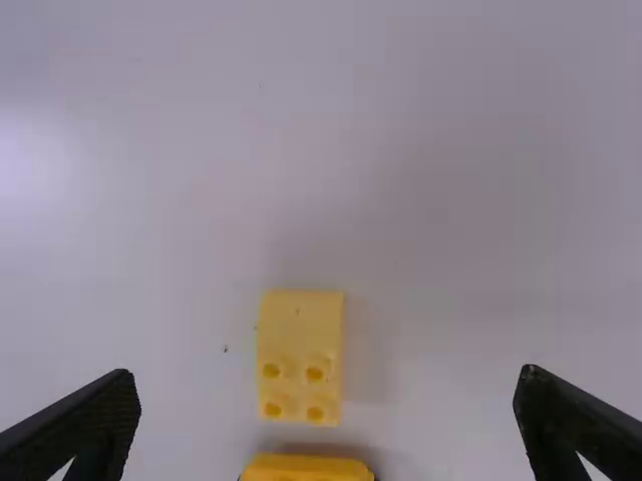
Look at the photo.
Question: depth of the pale yellow block near column 299, row 351
In inches, please. Round it.
Answer: Roughly 5 in

Question: depth of pixel column 10, row 377
In inches, please. Round it.
Answer: Roughly 7 in

Question: depth of pixel column 68, row 190
In inches, please. Round it.
Answer: Roughly 6 in

